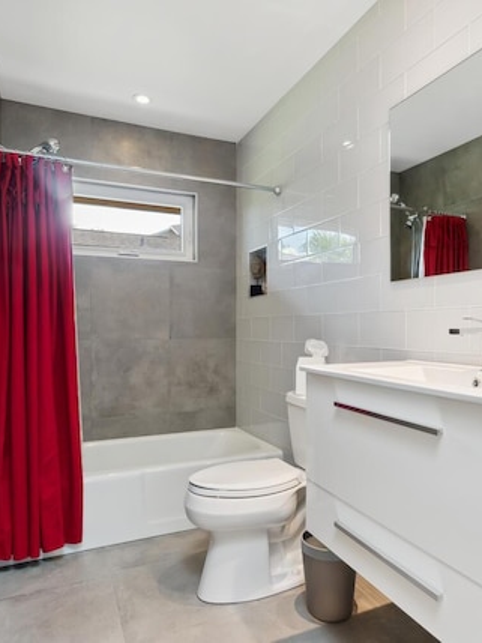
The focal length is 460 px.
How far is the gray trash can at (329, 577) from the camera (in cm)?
170.9
